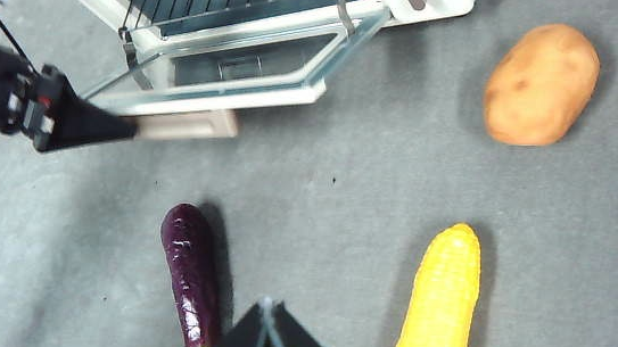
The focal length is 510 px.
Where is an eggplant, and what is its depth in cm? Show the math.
Location: (191, 274)
Edges: (172, 288), (217, 279)
Span in the image = √((217 - 172)² + (288 - 279)²) = 46 px
Actual span ≈ 4.0 cm
Depth = focal length × actual span / span in the image = 510 × 4.0 / 46 = 44.3 cm
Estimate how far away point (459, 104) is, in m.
0.419
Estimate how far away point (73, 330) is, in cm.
54.9
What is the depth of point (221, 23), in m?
0.518
